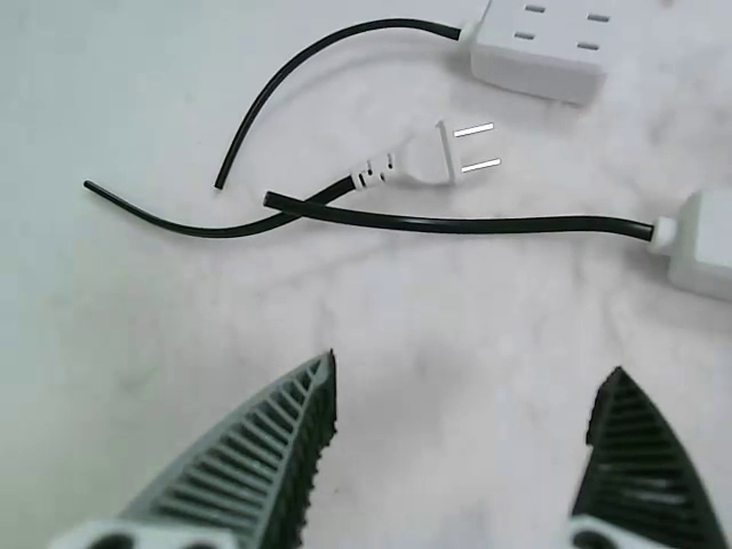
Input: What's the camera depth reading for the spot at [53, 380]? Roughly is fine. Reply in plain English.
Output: Its depth is about 18 cm.
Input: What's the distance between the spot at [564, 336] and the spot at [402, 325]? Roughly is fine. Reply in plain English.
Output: My estimate is 5 cm.
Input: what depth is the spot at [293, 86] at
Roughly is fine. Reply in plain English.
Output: About 20 cm from the camera.
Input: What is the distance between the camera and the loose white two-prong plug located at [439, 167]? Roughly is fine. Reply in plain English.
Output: Estimated at 17 cm.
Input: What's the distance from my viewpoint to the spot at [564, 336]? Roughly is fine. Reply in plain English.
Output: Its depth is about 16 cm.
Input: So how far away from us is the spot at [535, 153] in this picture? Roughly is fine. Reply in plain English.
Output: Somewhere near 17 cm.
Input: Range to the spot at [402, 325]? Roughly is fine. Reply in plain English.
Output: It's about 16 cm away.
